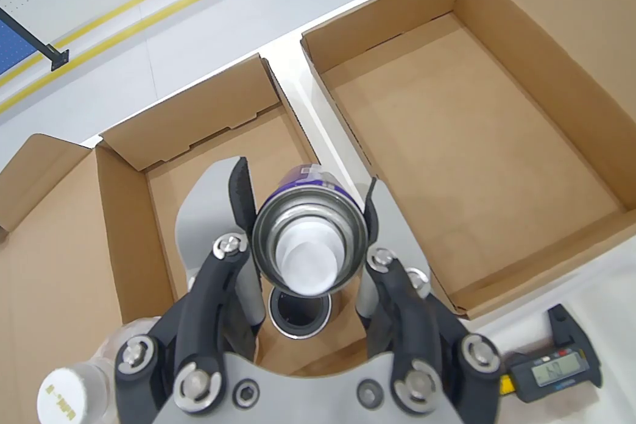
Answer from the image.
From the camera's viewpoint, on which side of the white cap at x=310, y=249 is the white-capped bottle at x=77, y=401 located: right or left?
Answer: Left.
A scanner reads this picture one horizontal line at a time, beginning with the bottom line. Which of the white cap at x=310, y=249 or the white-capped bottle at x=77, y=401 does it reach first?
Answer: The white-capped bottle.
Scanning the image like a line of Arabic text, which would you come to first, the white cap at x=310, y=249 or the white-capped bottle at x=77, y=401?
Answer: The white cap.
